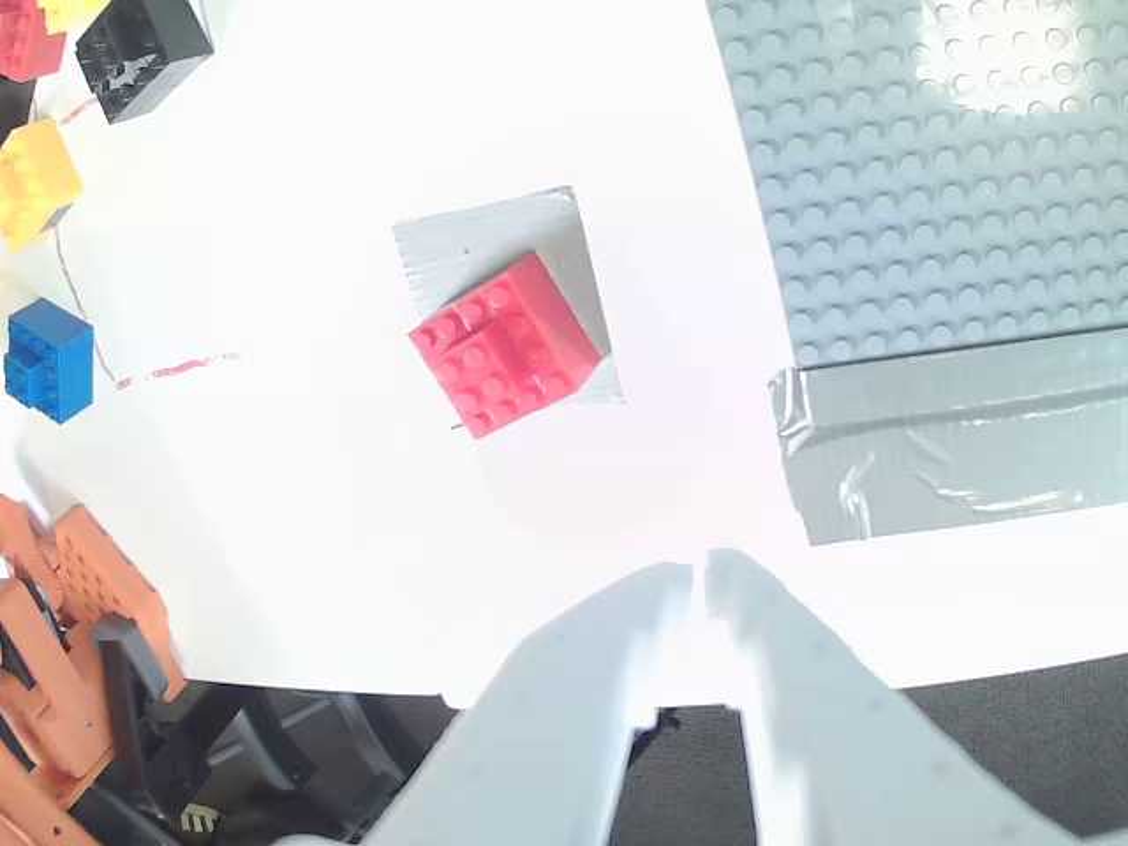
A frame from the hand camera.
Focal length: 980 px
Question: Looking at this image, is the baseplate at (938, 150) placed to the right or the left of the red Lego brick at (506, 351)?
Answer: Right.

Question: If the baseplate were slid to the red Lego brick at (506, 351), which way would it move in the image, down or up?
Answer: Down.

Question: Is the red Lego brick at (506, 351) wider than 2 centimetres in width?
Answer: Yes.

